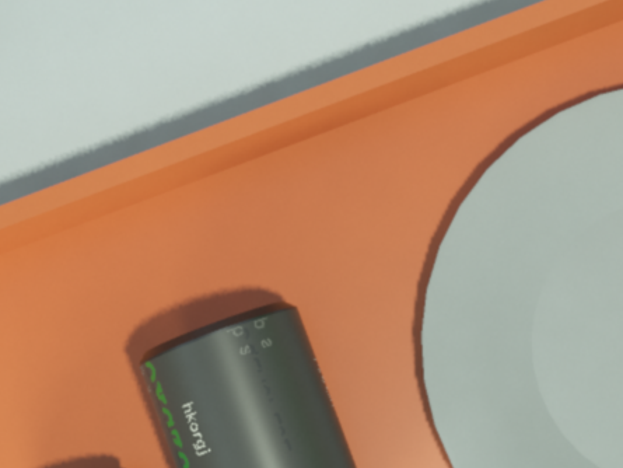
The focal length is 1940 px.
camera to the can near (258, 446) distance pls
81.2 cm
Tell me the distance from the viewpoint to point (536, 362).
87.7 cm
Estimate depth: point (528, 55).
89.1 cm
